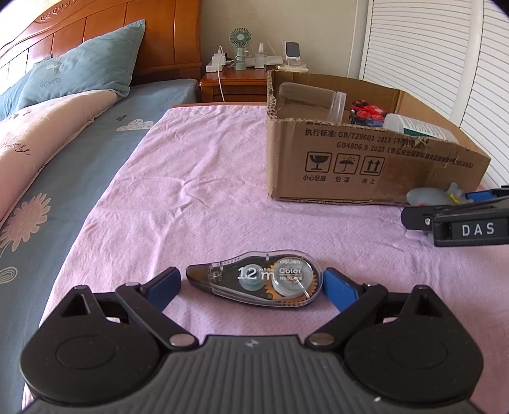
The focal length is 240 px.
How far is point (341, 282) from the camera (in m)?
0.12
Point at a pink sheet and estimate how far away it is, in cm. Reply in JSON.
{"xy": [188, 199], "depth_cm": 21.1}
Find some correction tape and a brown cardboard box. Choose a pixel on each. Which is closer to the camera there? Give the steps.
Correction tape: at (282, 278), depth ≈ 13.2 cm
Brown cardboard box: at (368, 166), depth ≈ 17.8 cm
Compare the depths: 13.2 < 17.8
Closer: correction tape
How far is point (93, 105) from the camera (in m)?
0.58
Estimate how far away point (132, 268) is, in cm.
15.8
